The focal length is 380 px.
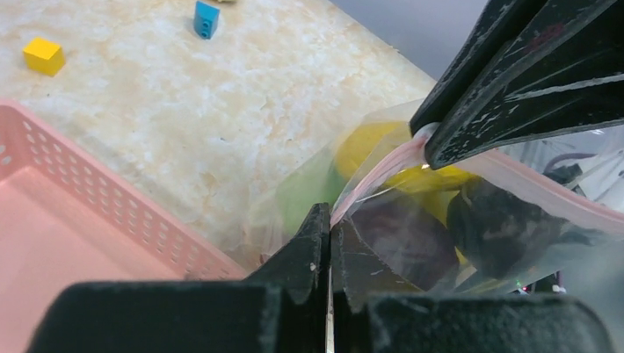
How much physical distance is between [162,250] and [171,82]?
22.1 centimetres

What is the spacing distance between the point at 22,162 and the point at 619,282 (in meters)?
0.760

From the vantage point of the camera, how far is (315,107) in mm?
523

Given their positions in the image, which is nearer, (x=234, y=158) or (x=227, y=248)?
(x=227, y=248)

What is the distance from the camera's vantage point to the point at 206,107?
46.1cm

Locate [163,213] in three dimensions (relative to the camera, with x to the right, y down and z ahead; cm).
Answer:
(-11.2, 2.8, 29.4)

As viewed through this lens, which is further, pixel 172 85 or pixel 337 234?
pixel 172 85

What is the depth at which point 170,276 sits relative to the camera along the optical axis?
33.2cm

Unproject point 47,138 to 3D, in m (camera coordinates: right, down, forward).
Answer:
(-0.204, -0.030, 0.300)

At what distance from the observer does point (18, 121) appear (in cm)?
30.5

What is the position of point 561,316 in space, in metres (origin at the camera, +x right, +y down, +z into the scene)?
(0.021, 0.012, 0.031)

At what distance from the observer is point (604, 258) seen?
1.831 ft

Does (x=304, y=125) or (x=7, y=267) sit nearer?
(x=7, y=267)

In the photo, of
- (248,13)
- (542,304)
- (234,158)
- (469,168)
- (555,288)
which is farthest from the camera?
(248,13)

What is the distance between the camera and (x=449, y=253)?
17.5cm

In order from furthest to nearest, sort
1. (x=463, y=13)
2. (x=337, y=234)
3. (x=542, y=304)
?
1. (x=463, y=13)
2. (x=337, y=234)
3. (x=542, y=304)

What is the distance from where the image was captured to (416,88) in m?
0.626

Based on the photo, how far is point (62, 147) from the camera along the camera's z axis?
0.299 metres

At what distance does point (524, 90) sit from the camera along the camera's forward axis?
0.129 metres

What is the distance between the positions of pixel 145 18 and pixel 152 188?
255 mm

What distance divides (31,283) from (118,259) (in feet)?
0.204

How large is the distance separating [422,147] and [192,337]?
13.1 cm
